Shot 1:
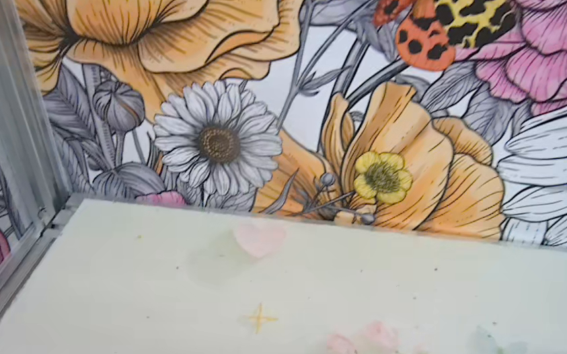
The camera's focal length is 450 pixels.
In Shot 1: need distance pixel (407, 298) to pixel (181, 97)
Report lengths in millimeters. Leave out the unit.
273
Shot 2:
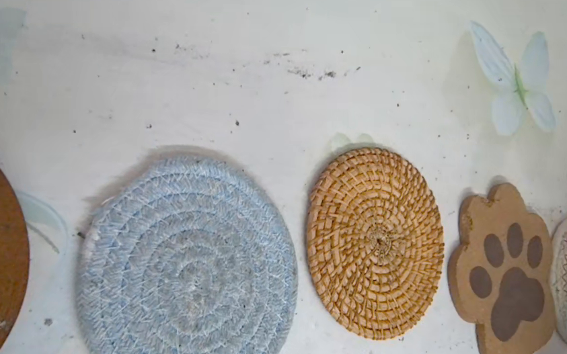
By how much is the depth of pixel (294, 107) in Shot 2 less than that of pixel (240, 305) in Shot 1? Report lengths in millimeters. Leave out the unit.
112
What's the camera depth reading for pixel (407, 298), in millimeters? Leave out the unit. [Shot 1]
387
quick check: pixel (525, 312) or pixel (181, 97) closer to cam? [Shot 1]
pixel (525, 312)
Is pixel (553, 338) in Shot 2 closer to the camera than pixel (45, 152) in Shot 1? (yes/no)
yes
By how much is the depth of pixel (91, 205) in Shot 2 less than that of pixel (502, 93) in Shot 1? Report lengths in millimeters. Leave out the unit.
213
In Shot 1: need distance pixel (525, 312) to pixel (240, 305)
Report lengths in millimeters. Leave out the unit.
247
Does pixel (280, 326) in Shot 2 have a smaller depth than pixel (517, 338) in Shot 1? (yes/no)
yes
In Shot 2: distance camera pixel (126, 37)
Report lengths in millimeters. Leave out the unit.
217
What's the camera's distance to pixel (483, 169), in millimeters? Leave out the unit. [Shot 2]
334
